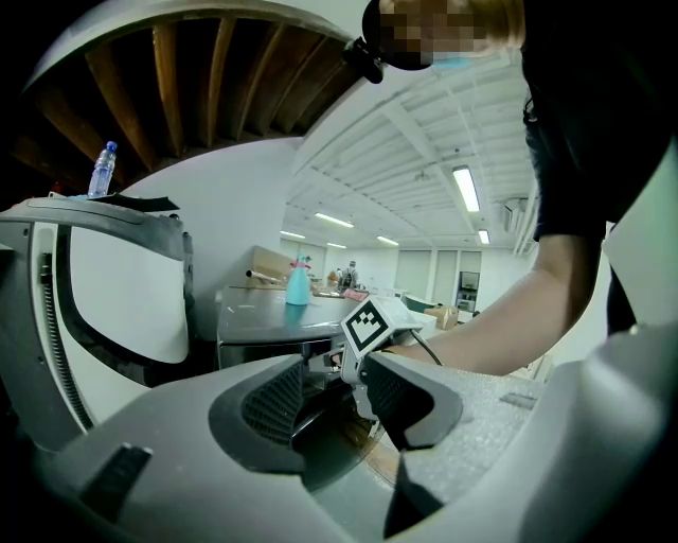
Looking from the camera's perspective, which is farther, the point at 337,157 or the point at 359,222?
the point at 359,222

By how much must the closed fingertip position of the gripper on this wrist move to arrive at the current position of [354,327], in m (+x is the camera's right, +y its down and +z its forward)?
(0.014, 0.023, 0.099)

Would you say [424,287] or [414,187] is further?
[424,287]

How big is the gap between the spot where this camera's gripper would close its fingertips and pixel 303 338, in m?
0.211

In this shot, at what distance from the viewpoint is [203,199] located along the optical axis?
3.792 ft

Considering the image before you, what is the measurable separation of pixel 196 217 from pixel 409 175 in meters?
2.937

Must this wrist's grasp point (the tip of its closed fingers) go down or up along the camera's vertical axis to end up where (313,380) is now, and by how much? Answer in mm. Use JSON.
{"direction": "down", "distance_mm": 160}

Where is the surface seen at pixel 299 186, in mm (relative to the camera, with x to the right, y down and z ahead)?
(-859, -1894, 3238)

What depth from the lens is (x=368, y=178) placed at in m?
2.637

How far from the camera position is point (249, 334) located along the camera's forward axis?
0.258 metres

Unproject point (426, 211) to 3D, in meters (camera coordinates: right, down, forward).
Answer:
(2.073, -1.406, 3.336)

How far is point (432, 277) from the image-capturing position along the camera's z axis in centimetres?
477.1

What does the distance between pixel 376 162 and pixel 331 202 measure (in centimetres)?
187.4

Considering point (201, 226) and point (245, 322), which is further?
point (201, 226)

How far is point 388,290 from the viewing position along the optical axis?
522.3cm

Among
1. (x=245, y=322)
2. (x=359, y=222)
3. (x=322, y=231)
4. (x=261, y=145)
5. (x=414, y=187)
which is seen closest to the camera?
(x=245, y=322)

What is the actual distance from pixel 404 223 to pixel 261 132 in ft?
13.015

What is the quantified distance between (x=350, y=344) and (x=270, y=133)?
2156mm

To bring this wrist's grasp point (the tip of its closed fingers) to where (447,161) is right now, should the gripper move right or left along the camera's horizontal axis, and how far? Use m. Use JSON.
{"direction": "right", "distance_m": 1.369}

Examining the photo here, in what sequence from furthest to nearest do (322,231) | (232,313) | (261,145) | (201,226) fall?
(322,231) → (261,145) → (201,226) → (232,313)

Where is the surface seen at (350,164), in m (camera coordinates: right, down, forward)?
(0.197, -1.743, 2.320)

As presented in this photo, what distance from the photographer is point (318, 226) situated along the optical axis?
5071 millimetres

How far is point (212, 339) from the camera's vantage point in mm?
1317

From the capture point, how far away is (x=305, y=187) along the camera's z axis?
3267 millimetres

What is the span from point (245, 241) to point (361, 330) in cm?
170.4

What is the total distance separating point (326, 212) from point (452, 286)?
4610mm

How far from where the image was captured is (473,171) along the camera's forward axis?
1.654m
